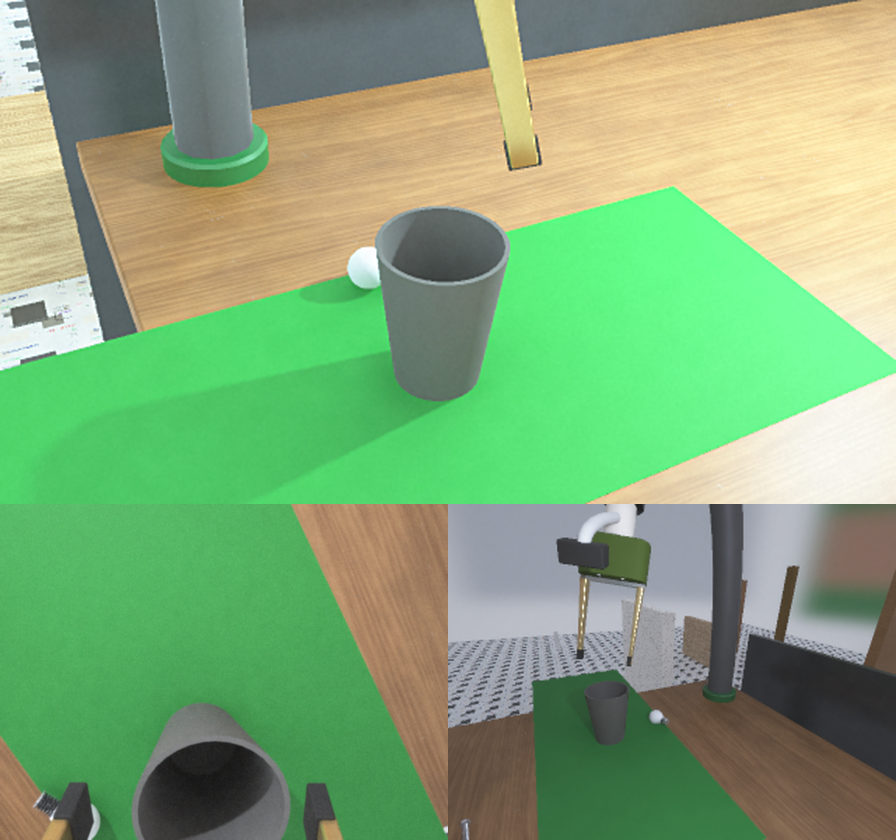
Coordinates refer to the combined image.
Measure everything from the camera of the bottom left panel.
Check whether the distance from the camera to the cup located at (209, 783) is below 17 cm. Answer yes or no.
No.
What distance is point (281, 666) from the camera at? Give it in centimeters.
31.9 cm.
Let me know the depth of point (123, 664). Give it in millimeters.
307 mm.
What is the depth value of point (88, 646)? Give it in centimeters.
30.2 cm.
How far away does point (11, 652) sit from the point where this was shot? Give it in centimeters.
29.7 cm.
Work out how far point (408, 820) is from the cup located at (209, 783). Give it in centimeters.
16.9 cm.
